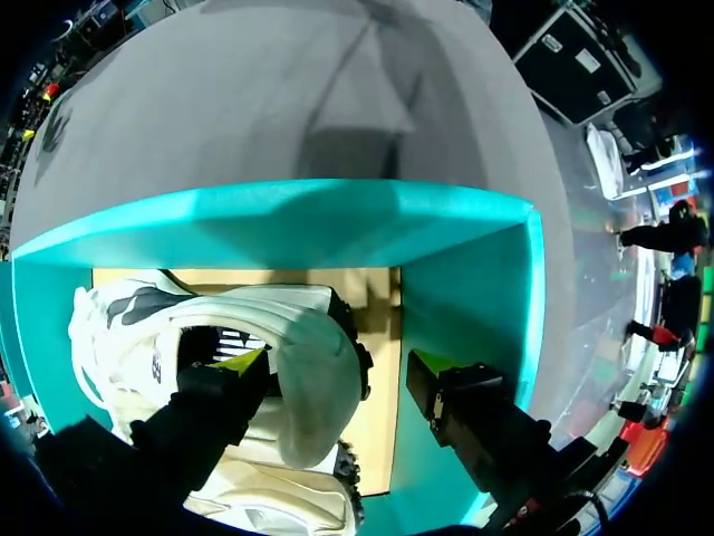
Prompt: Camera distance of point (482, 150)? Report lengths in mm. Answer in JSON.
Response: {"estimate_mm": 210}

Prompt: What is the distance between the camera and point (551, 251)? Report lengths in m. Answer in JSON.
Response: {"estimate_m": 0.218}

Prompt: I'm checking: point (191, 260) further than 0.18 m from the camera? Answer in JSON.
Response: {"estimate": false}

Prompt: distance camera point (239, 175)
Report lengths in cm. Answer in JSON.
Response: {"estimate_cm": 18.5}

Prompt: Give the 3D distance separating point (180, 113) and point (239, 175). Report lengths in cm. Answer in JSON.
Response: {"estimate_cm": 14.1}

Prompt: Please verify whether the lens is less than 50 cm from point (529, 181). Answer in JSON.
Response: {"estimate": true}

